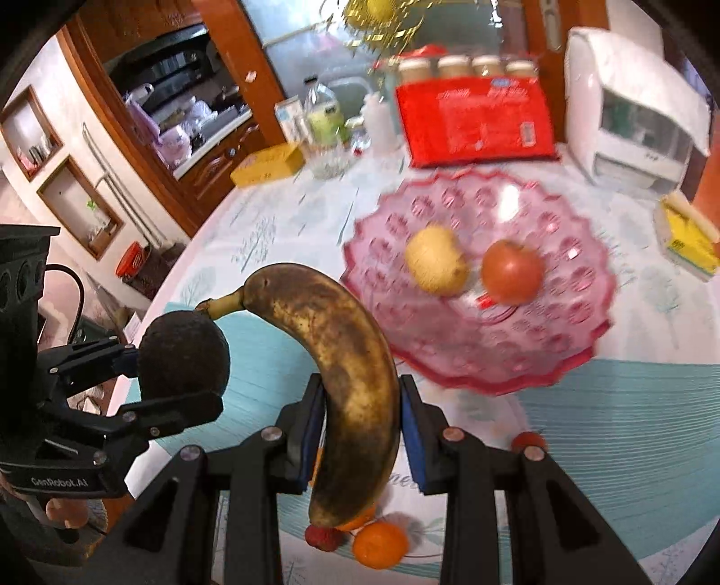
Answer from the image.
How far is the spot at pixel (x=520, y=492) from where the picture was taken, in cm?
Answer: 5.3
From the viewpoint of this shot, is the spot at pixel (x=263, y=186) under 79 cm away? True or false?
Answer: True
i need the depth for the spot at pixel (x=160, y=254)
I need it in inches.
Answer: 47.2
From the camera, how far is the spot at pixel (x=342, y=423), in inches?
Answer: 3.7
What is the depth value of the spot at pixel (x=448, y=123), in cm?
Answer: 35.2
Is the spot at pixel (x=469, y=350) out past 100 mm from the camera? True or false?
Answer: True
